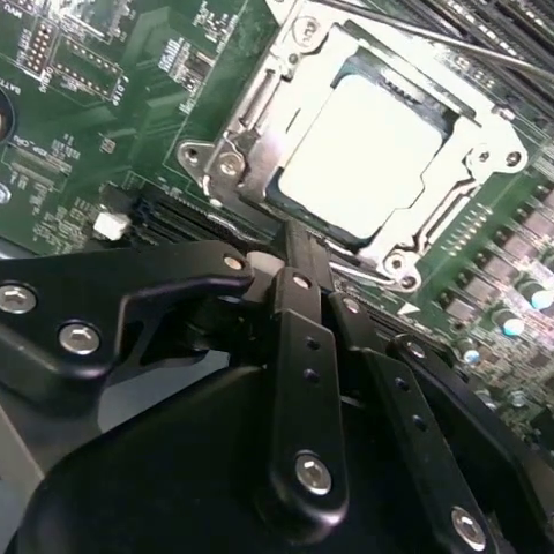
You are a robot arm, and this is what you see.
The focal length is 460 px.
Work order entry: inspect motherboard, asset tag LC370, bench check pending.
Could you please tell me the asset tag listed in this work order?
LC370

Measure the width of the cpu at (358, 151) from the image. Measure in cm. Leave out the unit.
4.4

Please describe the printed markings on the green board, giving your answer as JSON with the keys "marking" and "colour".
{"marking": "printed lines, outlines and small lettering", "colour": "white"}

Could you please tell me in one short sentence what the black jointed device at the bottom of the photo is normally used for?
It is a gripper, normally used for grasping and holding objects.

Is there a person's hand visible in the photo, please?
No, there isn't one visible.

